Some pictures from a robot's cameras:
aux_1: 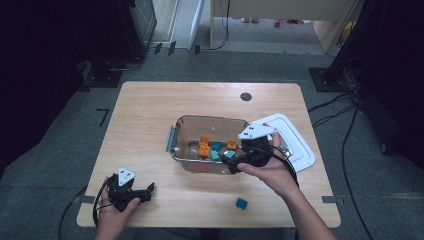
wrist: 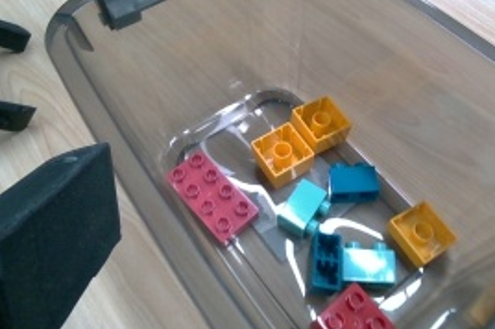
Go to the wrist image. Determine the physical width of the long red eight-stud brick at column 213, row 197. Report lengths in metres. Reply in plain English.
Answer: Something like 0.030 m.
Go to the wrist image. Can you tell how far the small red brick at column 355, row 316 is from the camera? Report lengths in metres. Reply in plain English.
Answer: Estimated at 0.216 m.
